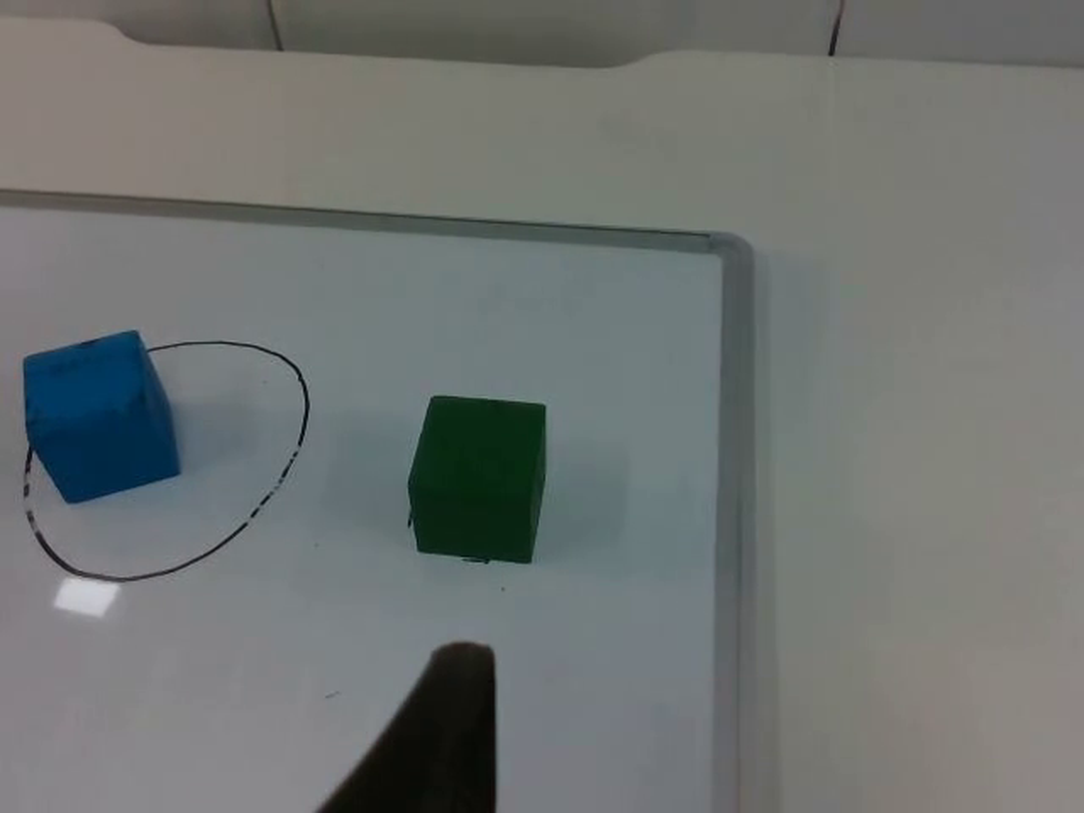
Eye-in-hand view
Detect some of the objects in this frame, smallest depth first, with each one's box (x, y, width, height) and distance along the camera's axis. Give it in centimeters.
1. green cube: [408, 396, 137, 166]; 39.4 cm
2. whiteboard: [0, 207, 745, 606]; 39.8 cm
3. blue cube: [24, 330, 156, 173]; 42.5 cm

